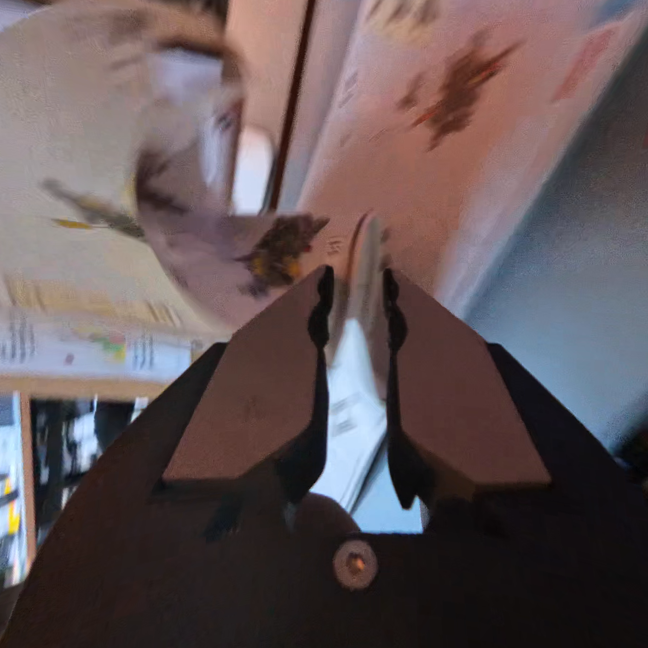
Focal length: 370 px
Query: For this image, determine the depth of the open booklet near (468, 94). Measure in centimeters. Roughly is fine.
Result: 21 cm.
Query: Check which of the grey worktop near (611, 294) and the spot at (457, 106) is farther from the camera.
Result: The spot at (457, 106).
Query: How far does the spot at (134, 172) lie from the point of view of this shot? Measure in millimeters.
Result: 155 mm.
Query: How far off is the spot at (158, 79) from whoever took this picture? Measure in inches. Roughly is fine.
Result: 12 in.
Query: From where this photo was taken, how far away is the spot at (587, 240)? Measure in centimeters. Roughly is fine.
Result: 17 cm.
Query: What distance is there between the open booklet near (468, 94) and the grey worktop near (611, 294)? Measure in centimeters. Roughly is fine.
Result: 14 cm.
